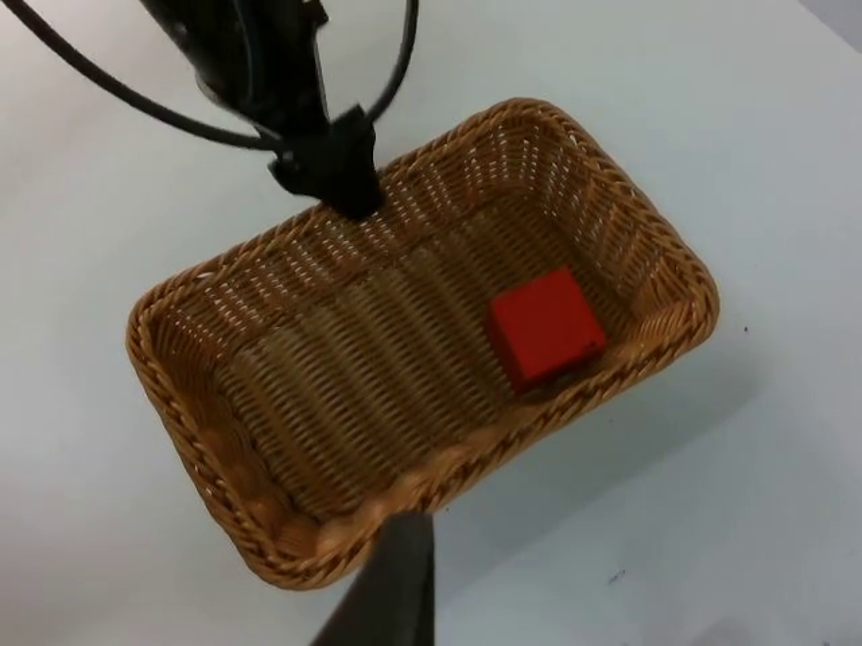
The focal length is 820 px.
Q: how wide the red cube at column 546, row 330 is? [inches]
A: Approximately 2.3 in.
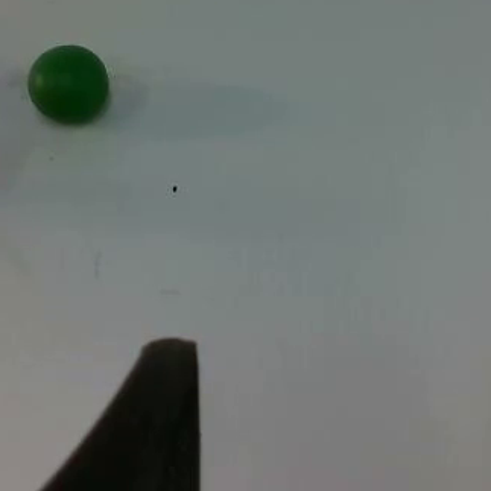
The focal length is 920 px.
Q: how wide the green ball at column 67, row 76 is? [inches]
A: Approximately 1.7 in.
